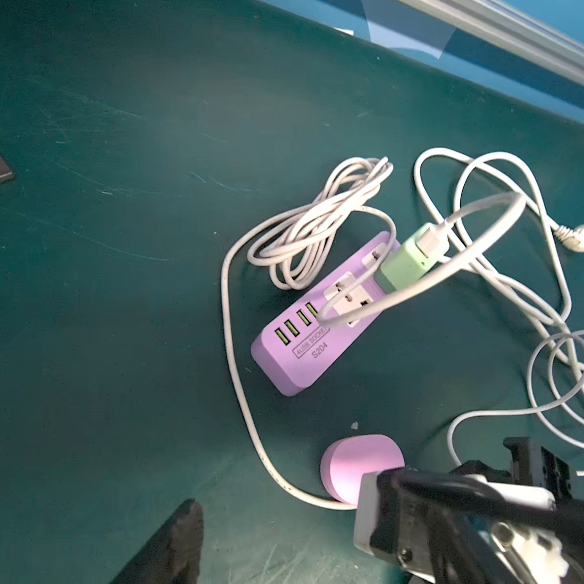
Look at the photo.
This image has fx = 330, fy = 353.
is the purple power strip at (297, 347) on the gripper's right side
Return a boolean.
false
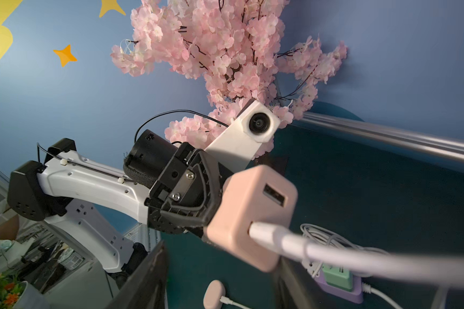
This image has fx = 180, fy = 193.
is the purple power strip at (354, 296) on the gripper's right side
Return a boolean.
true
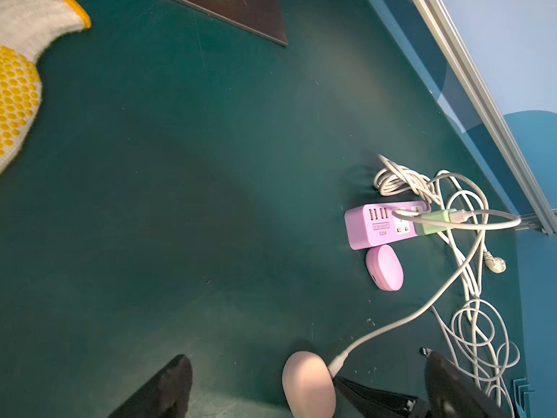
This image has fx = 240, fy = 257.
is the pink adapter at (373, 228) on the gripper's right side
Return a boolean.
true
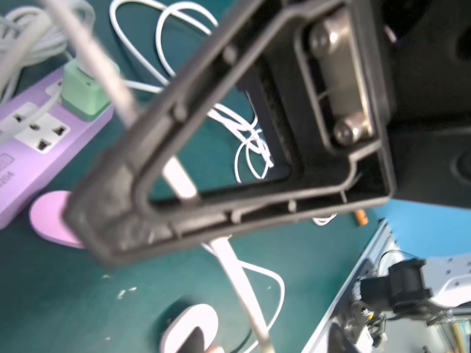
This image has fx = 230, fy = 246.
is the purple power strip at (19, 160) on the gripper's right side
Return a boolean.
false
